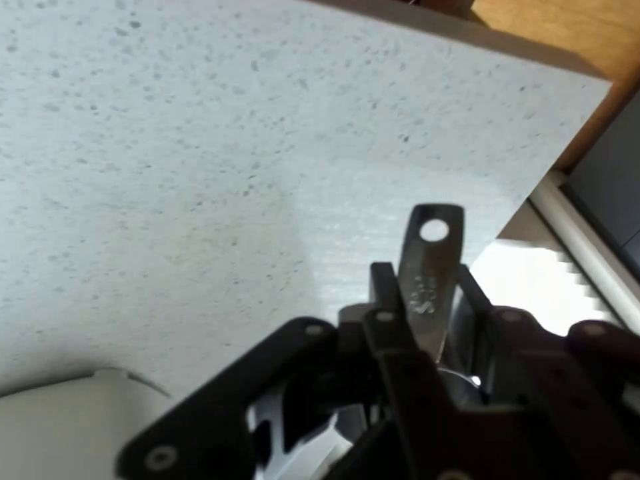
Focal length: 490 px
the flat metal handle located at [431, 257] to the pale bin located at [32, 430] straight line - 318 millimetres
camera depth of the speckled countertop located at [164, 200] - 263 millimetres
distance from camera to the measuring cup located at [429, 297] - 157 millimetres
